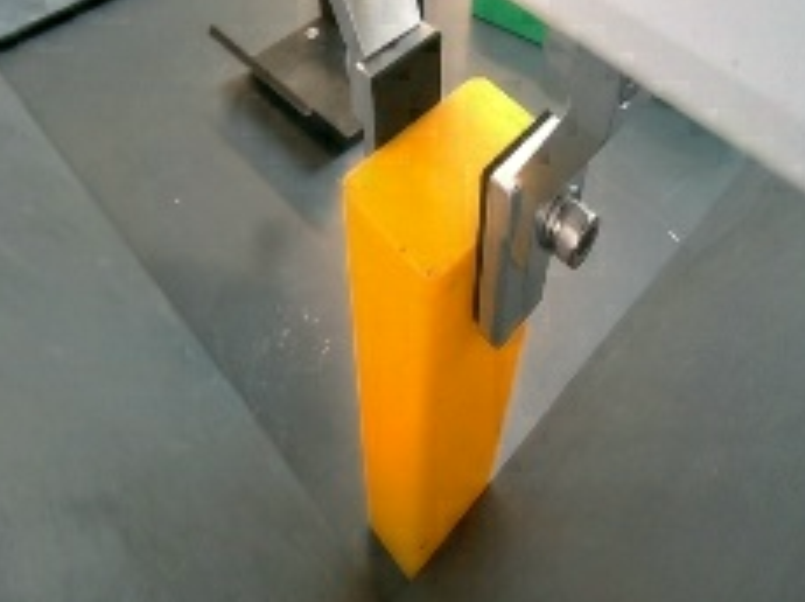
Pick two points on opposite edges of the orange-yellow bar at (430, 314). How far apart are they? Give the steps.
Actual size: about 14.4 cm
Opposite edges: (423, 565), (437, 110)
Size in the image = sqrt((437 - 423)^2 + (565 - 110)^2) = 455 px
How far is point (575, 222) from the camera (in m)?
0.109
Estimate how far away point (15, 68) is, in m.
0.447
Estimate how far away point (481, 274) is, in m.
0.126
